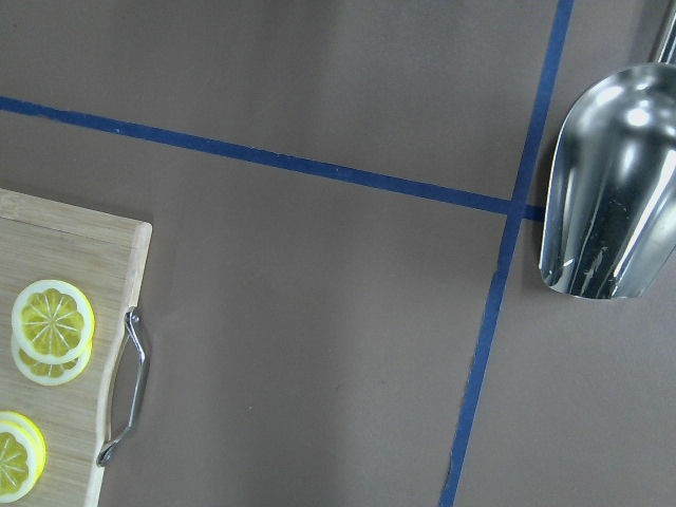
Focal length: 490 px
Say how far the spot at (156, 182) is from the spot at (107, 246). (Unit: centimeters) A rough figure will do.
Looks like 6 centimeters.

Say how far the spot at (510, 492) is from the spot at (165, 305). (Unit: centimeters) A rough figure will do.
Looks like 28 centimeters.

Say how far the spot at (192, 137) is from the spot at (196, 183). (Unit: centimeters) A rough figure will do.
Looks like 3 centimeters.

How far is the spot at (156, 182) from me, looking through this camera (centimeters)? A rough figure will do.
Its depth is about 35 centimeters.

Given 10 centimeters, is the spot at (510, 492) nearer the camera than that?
No

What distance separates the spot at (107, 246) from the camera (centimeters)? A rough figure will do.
It's about 34 centimeters away.

